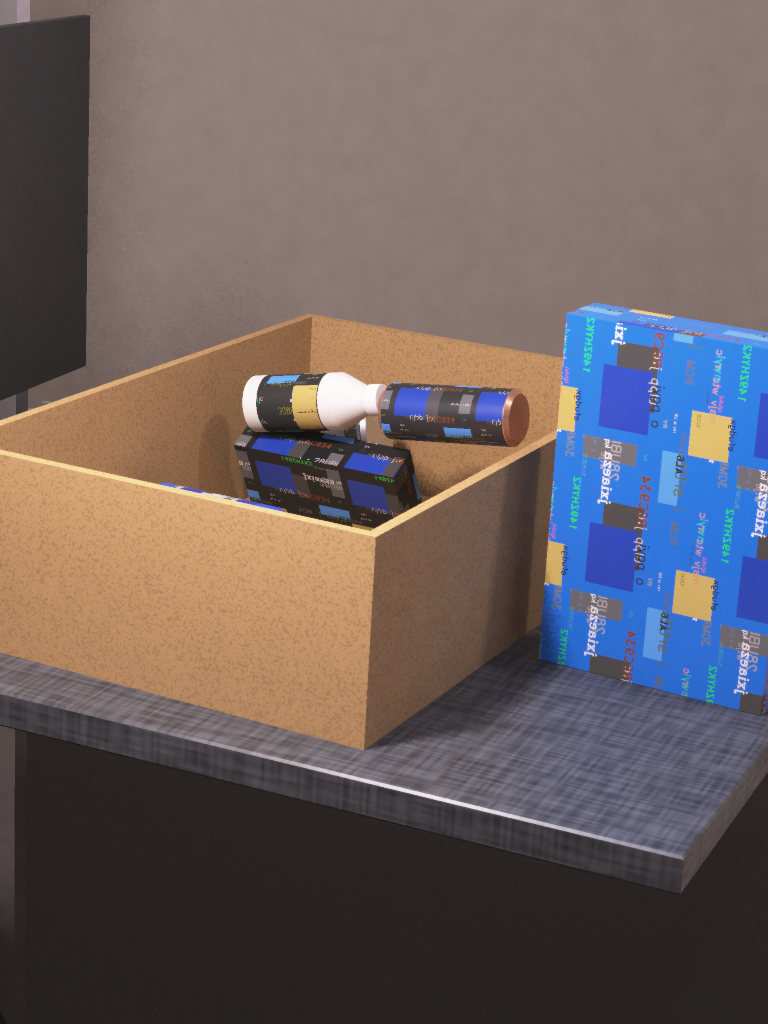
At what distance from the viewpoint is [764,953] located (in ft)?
9.824

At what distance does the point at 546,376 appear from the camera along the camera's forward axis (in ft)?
7.124

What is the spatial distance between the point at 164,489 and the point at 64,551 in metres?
0.115

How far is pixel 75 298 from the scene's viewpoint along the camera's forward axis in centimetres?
215.5

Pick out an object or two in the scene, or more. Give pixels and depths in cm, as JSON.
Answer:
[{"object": "box", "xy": [328, 476], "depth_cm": 209.0}]

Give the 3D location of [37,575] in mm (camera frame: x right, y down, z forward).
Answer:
(-279, 51, 1772)

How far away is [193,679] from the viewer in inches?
67.87

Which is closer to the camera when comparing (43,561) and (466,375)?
(43,561)

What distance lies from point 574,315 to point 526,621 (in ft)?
0.961

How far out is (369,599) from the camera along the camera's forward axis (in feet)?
5.342

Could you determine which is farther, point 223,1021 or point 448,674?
point 223,1021

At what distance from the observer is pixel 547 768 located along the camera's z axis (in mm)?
1651

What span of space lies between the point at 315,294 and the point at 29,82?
7.633ft

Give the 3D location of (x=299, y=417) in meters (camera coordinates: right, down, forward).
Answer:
(-0.079, -0.089, 2.070)

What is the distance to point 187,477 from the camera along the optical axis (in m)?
2.120

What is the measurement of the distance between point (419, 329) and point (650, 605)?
2.638 m

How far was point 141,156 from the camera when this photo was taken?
418.4 cm

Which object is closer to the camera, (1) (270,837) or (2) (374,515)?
(2) (374,515)
